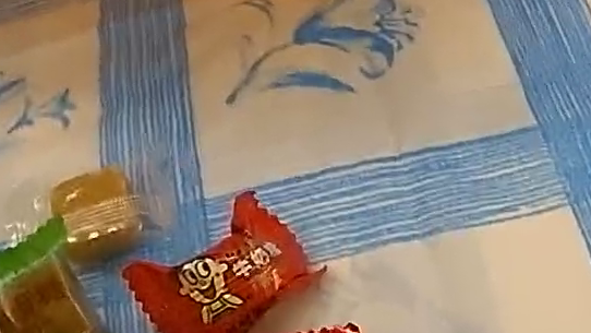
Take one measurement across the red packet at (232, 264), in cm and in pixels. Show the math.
Physical size ≈ 3.7 cm
Endpoints: (158, 329), (280, 222)
Size in the image = √((280 − 158)² + (329 − 222)²) = 162 px
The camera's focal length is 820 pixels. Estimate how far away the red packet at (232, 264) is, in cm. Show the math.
Distance from the camera = focal length × physical size ÷ size in the image = 820 × 3.7 ÷ 162 = 18.7 cm
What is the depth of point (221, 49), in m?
0.237
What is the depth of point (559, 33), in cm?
22.1
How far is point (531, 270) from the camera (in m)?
0.186
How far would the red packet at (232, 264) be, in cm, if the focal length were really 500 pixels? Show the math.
Distance from the camera = focal length × physical size ÷ size in the image = 500 × 3.7 ÷ 162 = 11.4 cm
